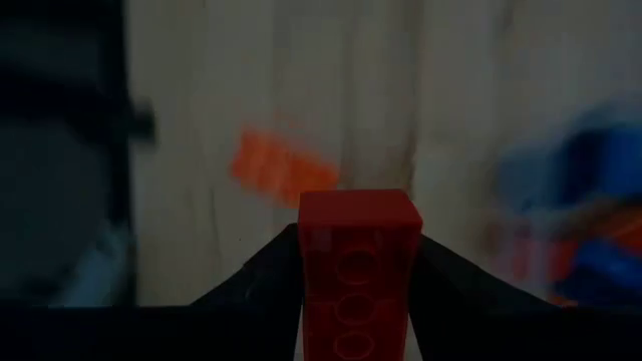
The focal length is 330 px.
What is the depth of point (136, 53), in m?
0.22
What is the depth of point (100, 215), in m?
0.23
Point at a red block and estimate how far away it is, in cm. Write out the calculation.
Location: (358, 263)
Endpoints: (304, 275), (409, 275)
Span in pixels = 409 − 304 = 105 px
Physical span ≈ 2.8 cm
Distance = focal length × physical span ÷ span in pixels = 330 × 2.8 ÷ 105 = 8.8 cm
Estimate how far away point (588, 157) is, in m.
0.17
